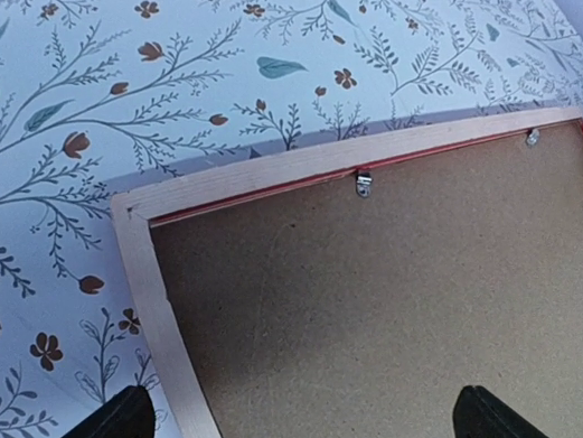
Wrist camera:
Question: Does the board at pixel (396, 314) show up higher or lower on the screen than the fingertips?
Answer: In the image, the board at pixel (396, 314) appears higher than the fingertips.

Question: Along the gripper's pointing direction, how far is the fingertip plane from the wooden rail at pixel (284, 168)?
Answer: Looking down the gripper's axis, the fingertips are behind the wooden rail at pixel (284, 168) by 118 millimeters.

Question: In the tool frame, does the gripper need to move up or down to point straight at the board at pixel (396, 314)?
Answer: In the gripper's own frame, pointing straight at the board at pixel (396, 314) requires the gripper to move down.

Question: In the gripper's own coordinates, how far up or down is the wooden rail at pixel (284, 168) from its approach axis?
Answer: The tool-frame vertical offset from the gripper line to the wooden rail at pixel (284, 168) comes out to 29 millimeters up.

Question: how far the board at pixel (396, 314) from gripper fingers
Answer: From the end effector fingertips to the board at pixel (396, 314) it is 103 millimeters.

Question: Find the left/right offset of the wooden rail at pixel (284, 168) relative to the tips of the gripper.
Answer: The lateral shift required before the jaws line up with the wooden rail at pixel (284, 168) is 10 millimeters to the left.

